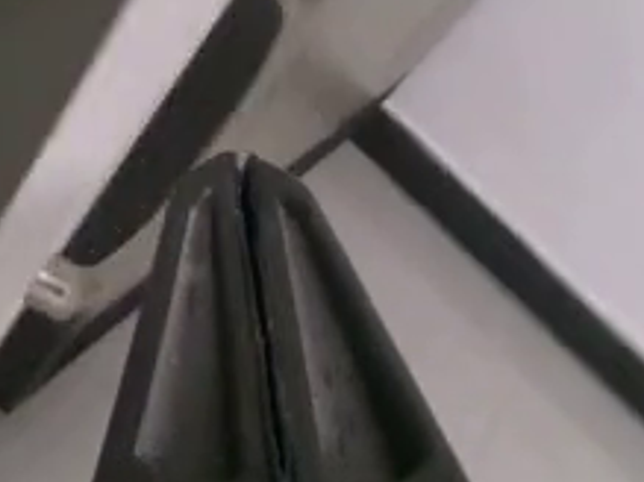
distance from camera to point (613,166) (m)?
1.171 meters
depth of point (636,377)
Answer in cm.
121.0 centimeters
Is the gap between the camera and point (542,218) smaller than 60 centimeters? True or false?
False
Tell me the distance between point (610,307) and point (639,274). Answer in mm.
51 millimeters
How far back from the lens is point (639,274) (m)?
1.194 meters
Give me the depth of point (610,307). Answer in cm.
121.1 centimeters
